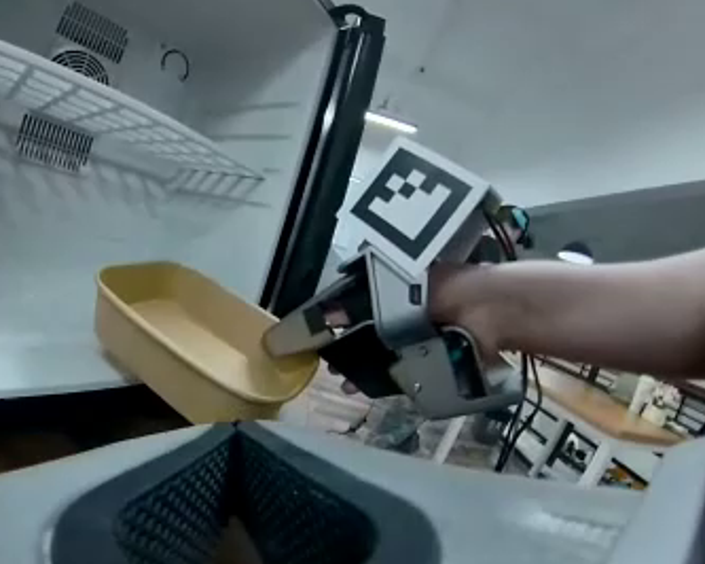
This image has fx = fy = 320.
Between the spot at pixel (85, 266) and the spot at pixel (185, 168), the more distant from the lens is the spot at pixel (185, 168).
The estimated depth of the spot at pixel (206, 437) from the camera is 89 millimetres.
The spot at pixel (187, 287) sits 271 millimetres from the camera.
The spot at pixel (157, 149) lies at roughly 297 millimetres from the camera.
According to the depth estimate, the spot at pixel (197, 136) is 236 millimetres from the camera.
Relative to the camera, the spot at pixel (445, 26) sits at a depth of 3061 millimetres.
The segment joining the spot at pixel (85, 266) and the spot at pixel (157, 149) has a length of 184 millimetres.
